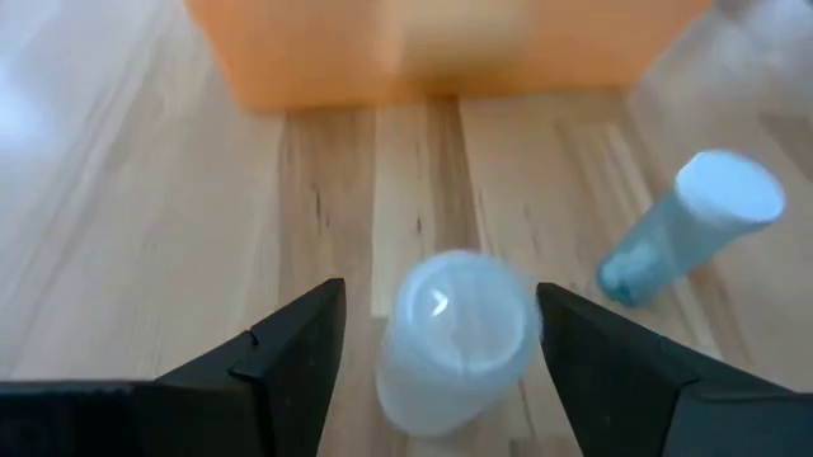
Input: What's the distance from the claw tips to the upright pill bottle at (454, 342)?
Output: That's about 2.8 centimetres.
